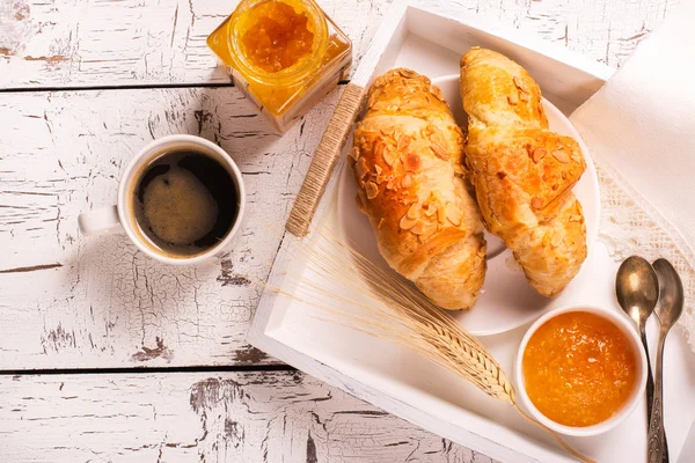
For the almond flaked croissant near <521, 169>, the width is 6 centimetres.
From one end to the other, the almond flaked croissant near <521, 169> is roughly 15 centimetres.
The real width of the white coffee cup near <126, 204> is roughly 8 centimetres.
